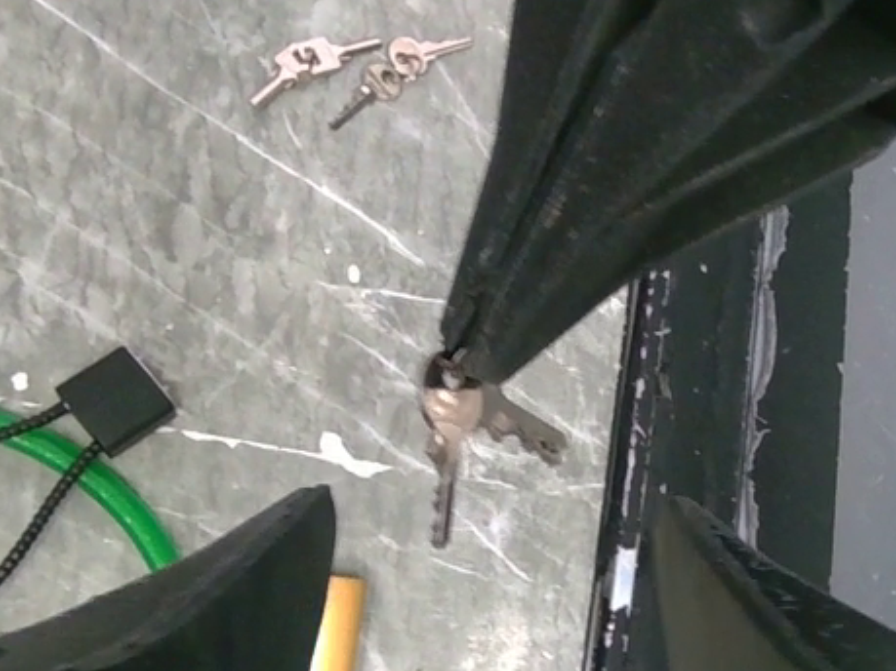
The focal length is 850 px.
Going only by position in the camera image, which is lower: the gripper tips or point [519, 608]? Point [519, 608] is lower in the camera image.
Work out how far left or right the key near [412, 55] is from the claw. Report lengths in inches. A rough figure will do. About 2 inches to the left, I think.
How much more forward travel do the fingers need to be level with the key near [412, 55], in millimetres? That'd be 310 millimetres.
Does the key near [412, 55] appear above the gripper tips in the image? Yes.
